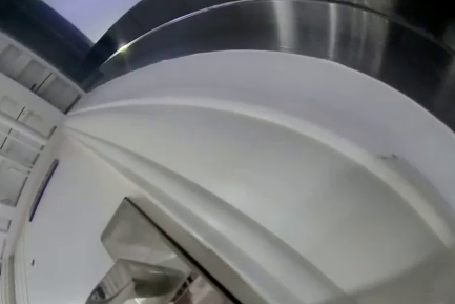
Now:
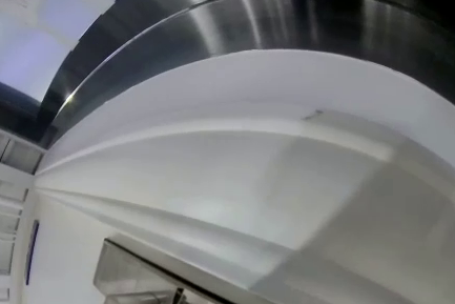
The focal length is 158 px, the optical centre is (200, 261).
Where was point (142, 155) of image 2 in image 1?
[193, 124]
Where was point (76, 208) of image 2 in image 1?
[103, 158]
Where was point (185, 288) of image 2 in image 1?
[199, 274]
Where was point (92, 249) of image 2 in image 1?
[109, 204]
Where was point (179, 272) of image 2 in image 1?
[195, 255]
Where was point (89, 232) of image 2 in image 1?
[110, 186]
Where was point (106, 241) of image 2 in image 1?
[126, 200]
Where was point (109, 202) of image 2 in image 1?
[142, 162]
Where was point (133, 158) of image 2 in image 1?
[183, 124]
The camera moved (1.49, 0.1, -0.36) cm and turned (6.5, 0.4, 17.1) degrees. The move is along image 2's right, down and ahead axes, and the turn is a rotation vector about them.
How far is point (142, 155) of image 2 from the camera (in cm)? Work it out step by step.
Match in image 1: (193, 124)
Lens distortion: too large to triangulate
Depth by eye ≈ 12.6 cm
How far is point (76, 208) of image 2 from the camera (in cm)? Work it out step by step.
Match in image 1: (103, 158)
Lens distortion: too large to triangulate
Depth by eye ≈ 21.6 cm
